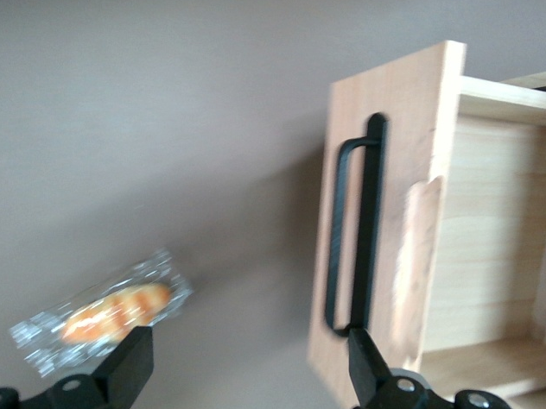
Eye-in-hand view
Prompt: please estimate depth for the point at (6, 269)
(in centimeters)
Response: 39.0 centimeters

Prompt: Check: the point at (256, 63) nearer than 60 centimeters to camera? Reply YES or NO.
Response: YES

Prompt: Estimate the distance between the camera and the point at (199, 142). (in centimeters)
Response: 44.9 centimeters

Prompt: Need depth of the point at (184, 153) from the camera. (in centimeters)
Response: 44.4 centimeters

